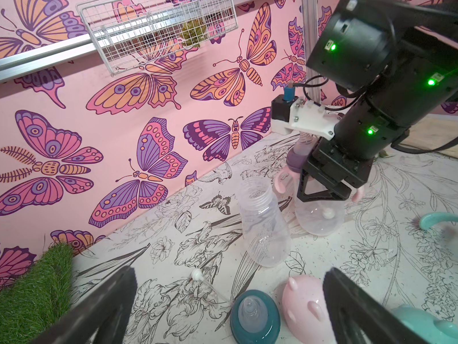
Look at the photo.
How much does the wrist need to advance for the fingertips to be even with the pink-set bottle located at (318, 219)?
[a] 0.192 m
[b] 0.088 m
[a] 0.192 m
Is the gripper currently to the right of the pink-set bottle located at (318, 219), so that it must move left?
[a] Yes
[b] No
[b] No
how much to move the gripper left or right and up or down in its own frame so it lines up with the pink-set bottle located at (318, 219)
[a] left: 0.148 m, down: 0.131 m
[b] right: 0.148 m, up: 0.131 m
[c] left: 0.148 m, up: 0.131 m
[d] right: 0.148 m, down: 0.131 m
[d] right: 0.148 m, down: 0.131 m
